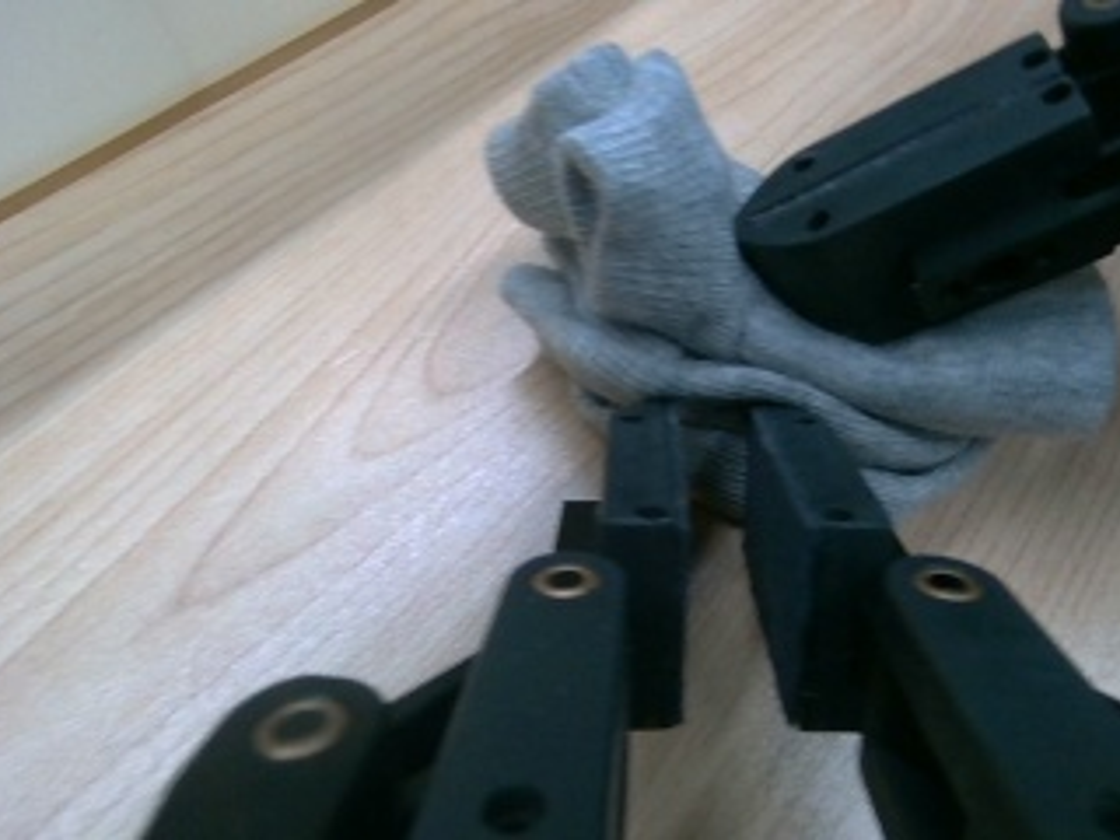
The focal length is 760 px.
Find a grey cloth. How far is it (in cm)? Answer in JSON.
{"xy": [649, 309], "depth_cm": 9.2}
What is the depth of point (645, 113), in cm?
8.6
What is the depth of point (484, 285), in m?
0.134
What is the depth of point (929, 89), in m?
0.091
